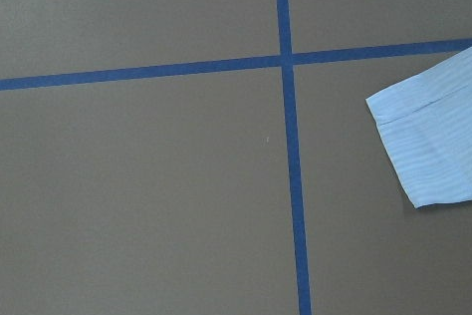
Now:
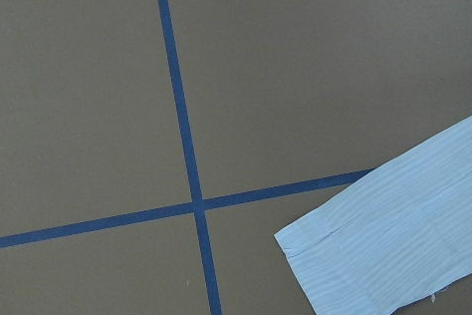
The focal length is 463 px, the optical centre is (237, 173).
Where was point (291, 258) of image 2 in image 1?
[381, 126]
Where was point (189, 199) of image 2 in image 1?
[278, 52]
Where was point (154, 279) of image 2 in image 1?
[233, 132]
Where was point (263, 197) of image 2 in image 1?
[359, 57]
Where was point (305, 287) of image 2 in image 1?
[394, 157]
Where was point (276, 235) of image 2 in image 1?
[368, 100]
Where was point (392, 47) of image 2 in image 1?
out of view
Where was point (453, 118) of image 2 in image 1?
out of view
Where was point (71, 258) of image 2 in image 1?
[148, 101]
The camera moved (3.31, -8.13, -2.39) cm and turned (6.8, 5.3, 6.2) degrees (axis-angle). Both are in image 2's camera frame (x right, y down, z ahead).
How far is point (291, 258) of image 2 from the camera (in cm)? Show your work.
Match in image 1: (381, 126)
Lens distortion: small
With the camera's turn undone = (381, 126) rotated by (-6.8, -5.3, -6.2) degrees = (332, 169)
Shift in y = 169 - 258 = -89 px
Pixels from centre = 169 - 173 = -4 px
Depth = (focal length · move down - pixels from centre · move ahead) / shift = (463 · (-8.13) - (-4) · (-2.39)) / (-89) = (-3764.19 - 9.56) / (-89) = -3773.75 / (-89) = 42.4 cm
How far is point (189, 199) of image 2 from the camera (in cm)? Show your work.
Match in image 1: (278, 52)
Lens distortion: small
With the camera's turn undone = (278, 52) rotated by (-6.8, -5.3, -6.2) degrees = (225, 108)
Shift in y = 108 - 199 = -91 px
Pixels from centre = 108 - 173 = -65 px
Depth = (focal length · move down - pixels from centre · move ahead) / shift = (463 · (-8.13) - (-65) · (-2.39)) / (-91) = (-3764.19 - 155.35) / (-91) = -3919.54 / (-91) = 43.1 cm
